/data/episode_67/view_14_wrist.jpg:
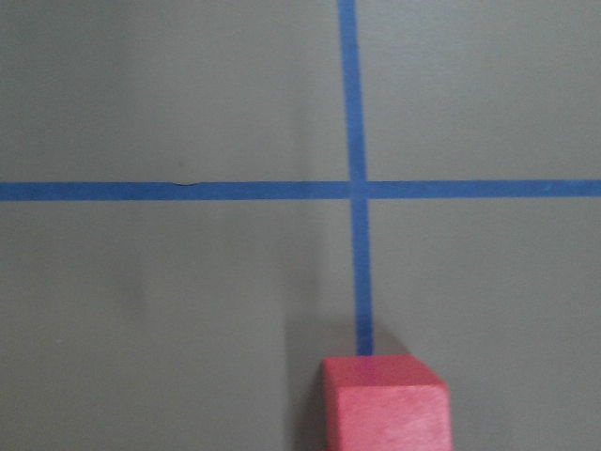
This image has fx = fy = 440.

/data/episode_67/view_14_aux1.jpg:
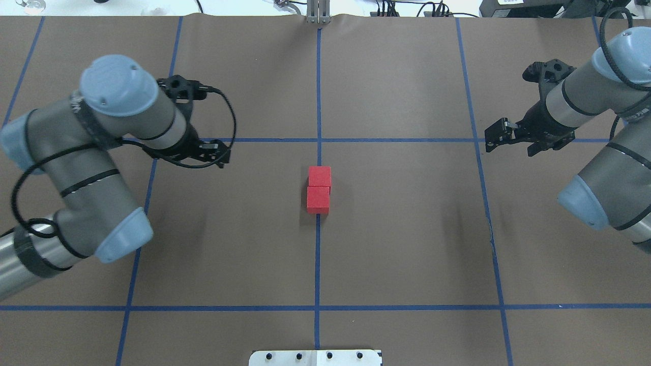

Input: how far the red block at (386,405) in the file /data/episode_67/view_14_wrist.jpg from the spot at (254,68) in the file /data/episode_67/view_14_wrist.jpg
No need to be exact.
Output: around 19 cm
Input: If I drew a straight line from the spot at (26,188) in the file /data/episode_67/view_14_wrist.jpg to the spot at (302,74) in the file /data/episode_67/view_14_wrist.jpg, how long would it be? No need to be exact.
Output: around 17 cm
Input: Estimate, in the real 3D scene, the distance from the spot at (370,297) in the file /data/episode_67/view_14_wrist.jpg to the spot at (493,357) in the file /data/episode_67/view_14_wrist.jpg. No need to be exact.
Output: around 8 cm
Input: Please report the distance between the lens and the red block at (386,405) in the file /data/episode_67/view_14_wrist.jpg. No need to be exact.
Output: around 20 cm
